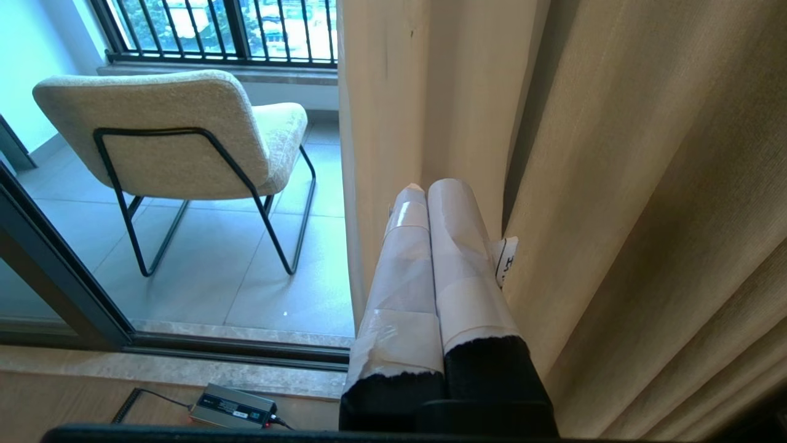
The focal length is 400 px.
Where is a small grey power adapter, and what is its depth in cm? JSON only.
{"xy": [233, 408], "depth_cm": 112.0}
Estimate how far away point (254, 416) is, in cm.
110.8
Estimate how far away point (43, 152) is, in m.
2.11
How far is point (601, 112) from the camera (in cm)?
37.5
